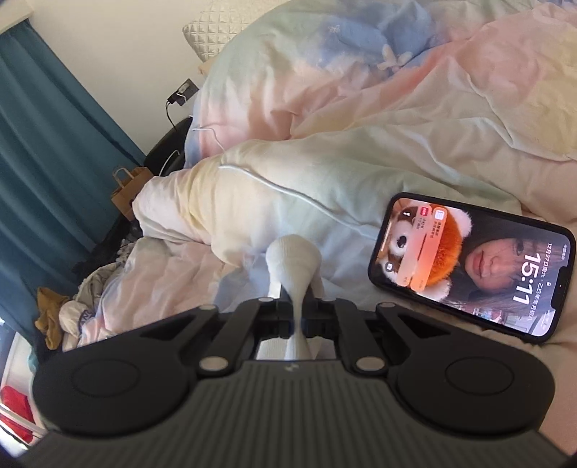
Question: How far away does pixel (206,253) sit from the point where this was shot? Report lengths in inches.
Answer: about 16.9 in

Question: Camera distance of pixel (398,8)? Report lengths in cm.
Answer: about 34.2 cm

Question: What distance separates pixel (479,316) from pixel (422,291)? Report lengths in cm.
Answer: about 4.5 cm

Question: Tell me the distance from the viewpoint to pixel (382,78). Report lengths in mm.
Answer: about 390 mm

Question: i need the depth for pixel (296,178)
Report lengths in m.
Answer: about 0.247 m

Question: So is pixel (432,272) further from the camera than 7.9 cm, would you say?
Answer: yes

